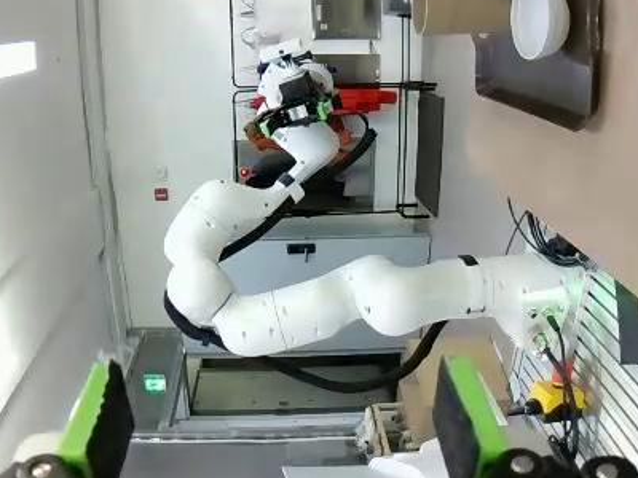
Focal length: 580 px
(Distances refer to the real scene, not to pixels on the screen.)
- Based on this photo, what's the distance between the point at (442, 164) and the point at (603, 252)?
- 3.59 metres
- What's the camera's distance to the point at (176, 96)?
- 4.17 metres
- So how far is the point at (86, 298) from the point at (176, 96)?
- 1.64 metres
- Need to know if the point at (632, 408) is further from the camera than the point at (442, 164). Write 1 for yes and 0 for no.
- 0
- Is the point at (603, 252) in front of the point at (86, 298), as seen from the camera? Write 1 for yes and 0 for no.
- 1
- Which is at a greater distance from the camera, the point at (45, 262) or the point at (80, 239)?
- the point at (80, 239)
